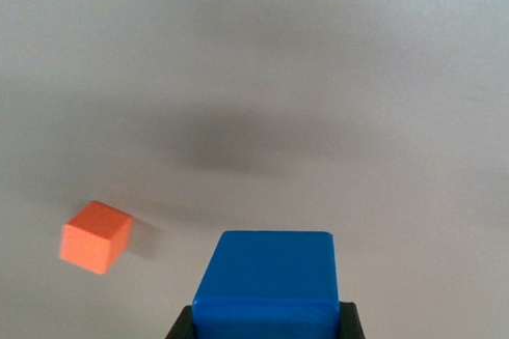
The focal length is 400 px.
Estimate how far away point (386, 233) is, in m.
0.40
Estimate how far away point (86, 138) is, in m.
0.41
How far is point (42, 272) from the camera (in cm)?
51.1
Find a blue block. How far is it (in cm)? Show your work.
Position in the image: (264, 331)
Edges: (191, 317), (339, 322)
Size in pixels = √((339 - 191)² + (322 - 317)²) = 148 px
True size ≈ 4.9 cm
Depth = focal length · true size / size in pixels = 400 · 4.9 / 148 = 13.2 cm
